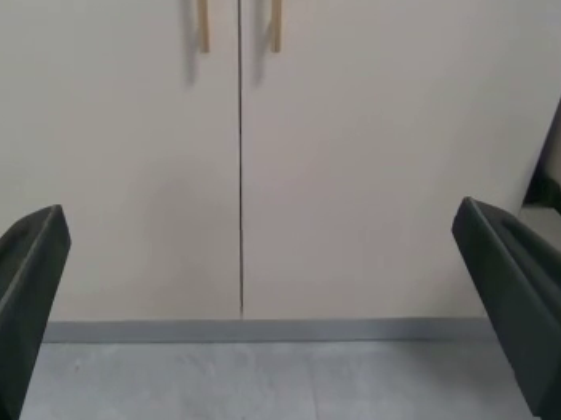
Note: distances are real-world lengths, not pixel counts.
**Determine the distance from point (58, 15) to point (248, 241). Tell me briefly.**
The distance is about 0.378 m.

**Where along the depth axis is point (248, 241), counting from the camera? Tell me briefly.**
Point (248, 241) sits about 0.745 m away.

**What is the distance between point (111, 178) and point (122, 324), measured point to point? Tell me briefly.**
Close to 0.329 m.

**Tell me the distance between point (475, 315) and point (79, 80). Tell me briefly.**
About 0.690 m.

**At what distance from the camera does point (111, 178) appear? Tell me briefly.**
It's 0.665 m away.

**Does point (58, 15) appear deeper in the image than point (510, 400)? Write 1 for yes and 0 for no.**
0

